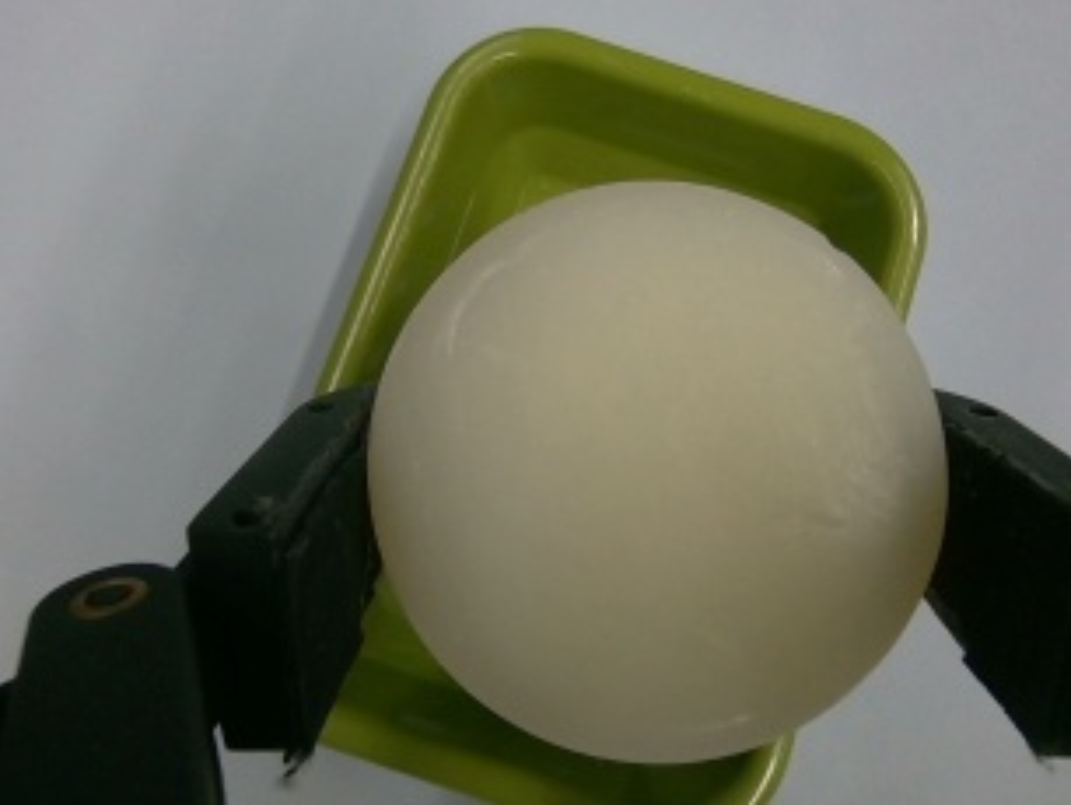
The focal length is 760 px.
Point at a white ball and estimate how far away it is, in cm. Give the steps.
Pixel: (659, 446)
Edges: (452, 268), (860, 676)
Span in the image = sqrt((860 - 452)**2 + (676 - 268)**2) = 577 px
Physical span ~ 6.1 cm
Depth = focal length * physical span / span in the image = 760 * 6.1 / 577 = 8.0 cm
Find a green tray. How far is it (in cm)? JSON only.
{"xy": [561, 113], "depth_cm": 15.0}
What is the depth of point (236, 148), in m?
0.169
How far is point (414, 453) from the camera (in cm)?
7.9
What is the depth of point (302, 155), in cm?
16.9
